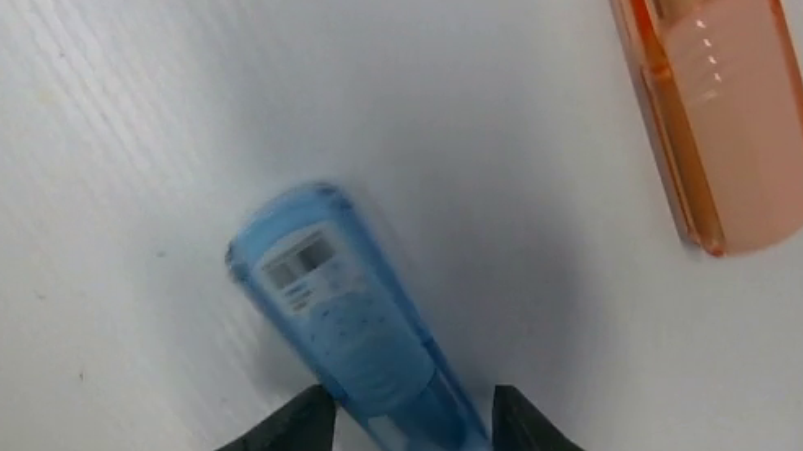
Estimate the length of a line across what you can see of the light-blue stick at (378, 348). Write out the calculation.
Real span ≈ 2.5 cm
Edges: (328, 390), (418, 315)
Apparent span = √((418 - 328)² + (390 - 315)²) = 117 px
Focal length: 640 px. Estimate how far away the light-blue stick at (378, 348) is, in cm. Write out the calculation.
Depth = focal length × real span / apparent span = 640 × 2.5 / 117 = 13.7 cm
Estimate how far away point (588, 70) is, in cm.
12.1
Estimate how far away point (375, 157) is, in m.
0.126
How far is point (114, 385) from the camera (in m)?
0.145
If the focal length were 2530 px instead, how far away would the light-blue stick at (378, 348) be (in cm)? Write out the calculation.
Depth = focal length × real span / apparent span = 2530 × 2.5 / 117 = 54.1 cm
